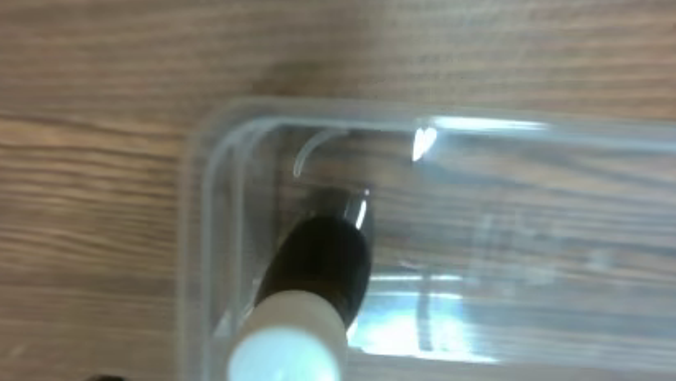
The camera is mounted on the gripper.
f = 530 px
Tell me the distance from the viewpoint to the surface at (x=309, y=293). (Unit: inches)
Around 5 in.
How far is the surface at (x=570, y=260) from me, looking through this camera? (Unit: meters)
Around 0.24 m.
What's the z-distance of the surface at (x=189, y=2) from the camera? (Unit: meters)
Around 0.22 m.
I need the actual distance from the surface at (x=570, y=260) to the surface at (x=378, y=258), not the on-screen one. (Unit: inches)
Around 4 in.
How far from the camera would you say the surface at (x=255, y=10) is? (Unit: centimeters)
Around 22 cm.
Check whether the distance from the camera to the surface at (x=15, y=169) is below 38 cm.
Yes.
